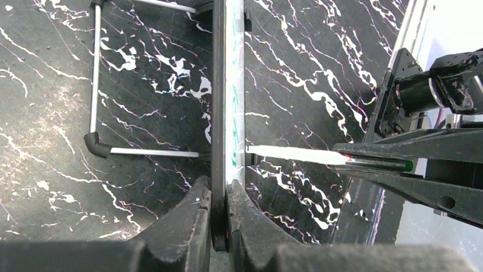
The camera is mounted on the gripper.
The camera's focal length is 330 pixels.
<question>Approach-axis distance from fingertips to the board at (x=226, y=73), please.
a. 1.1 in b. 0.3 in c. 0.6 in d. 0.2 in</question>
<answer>a</answer>
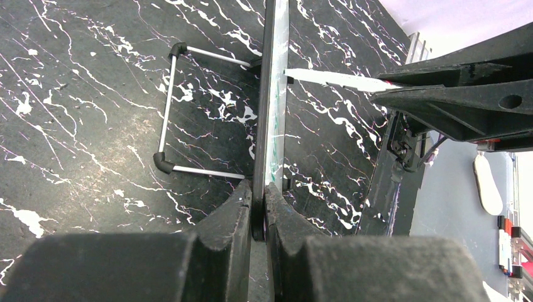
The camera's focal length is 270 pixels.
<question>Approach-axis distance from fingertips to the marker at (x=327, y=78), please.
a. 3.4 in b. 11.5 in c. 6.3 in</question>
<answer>a</answer>
